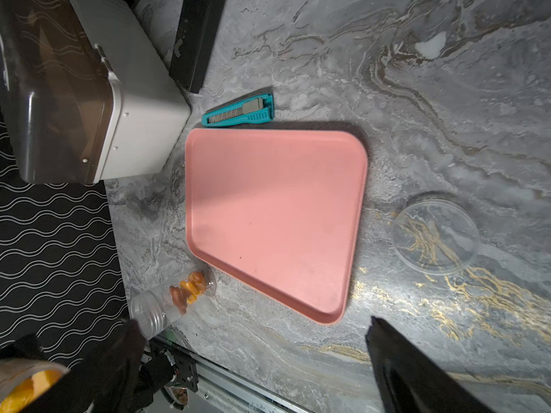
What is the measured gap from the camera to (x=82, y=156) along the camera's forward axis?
0.32m

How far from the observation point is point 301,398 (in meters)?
0.35

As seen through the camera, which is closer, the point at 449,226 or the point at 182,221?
the point at 449,226

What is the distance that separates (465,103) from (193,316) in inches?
21.14

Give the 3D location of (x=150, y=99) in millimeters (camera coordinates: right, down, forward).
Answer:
(-189, -150, 330)

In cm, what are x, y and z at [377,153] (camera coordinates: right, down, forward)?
(10.4, -5.1, 24.6)

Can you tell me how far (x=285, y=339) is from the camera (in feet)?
1.16

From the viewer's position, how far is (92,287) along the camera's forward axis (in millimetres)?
678

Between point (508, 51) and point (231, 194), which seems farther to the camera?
point (231, 194)

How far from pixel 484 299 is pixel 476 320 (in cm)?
2.0

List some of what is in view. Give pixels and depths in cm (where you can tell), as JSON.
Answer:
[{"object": "pink tray", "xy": [276, 200], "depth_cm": 32.2}, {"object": "clear round lid", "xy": [435, 236]}, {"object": "teal utility knife", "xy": [238, 110], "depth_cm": 32.4}]

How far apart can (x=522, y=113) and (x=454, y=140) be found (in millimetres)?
41

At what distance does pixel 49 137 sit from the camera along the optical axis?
27.5cm

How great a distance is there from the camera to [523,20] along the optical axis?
0.594ft

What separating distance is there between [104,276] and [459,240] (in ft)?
2.91

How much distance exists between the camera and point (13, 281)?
0.54 metres

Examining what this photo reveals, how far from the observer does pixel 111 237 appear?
28.80 inches

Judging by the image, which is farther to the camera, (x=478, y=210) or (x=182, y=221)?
(x=182, y=221)
